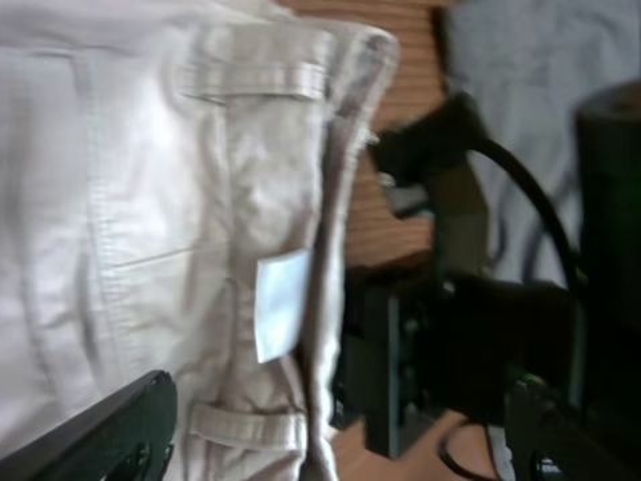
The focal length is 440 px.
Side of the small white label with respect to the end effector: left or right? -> left
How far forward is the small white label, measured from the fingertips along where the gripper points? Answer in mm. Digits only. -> 93
